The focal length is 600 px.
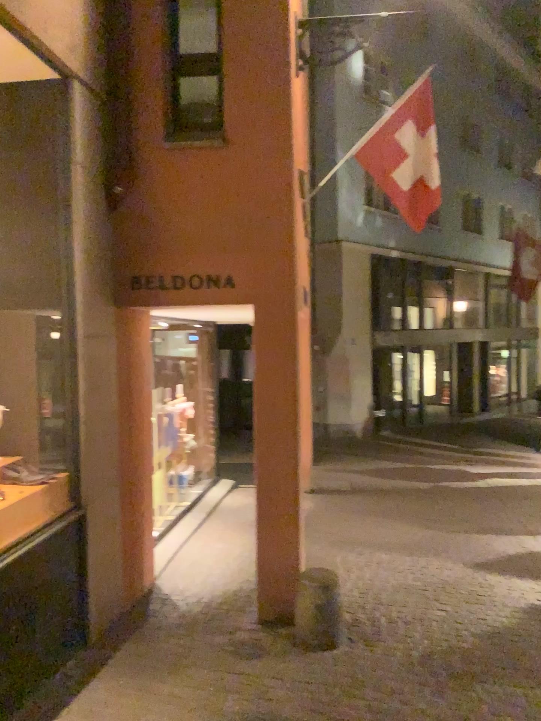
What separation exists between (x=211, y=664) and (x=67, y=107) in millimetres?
3289

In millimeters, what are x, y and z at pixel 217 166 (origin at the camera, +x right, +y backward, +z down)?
(-344, -3951, -1225)

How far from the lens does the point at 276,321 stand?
3961 mm

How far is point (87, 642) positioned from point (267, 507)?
1.37 m

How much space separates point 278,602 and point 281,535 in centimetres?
46

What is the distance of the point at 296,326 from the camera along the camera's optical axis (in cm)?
390

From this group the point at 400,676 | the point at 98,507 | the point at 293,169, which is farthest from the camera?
the point at 293,169

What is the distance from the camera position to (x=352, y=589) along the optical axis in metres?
4.66

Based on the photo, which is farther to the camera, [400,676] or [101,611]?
[101,611]

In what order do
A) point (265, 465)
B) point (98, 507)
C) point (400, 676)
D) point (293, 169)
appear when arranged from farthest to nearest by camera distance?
point (265, 465) → point (293, 169) → point (98, 507) → point (400, 676)

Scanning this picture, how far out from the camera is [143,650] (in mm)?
3553

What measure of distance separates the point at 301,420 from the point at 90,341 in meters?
1.44

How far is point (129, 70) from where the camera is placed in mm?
3885

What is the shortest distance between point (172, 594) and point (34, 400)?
184 centimetres

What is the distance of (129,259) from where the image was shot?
13.2 feet

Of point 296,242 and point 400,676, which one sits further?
point 296,242

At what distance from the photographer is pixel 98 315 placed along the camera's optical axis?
3.68 metres

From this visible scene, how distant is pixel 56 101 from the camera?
139 inches

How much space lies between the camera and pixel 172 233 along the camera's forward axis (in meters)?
3.98

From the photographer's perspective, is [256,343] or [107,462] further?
[256,343]

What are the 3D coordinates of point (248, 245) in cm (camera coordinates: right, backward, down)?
(-14, -394, -71)

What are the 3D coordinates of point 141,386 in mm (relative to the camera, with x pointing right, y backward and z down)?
(-895, -4191, 232)

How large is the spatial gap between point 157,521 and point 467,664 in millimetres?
2576
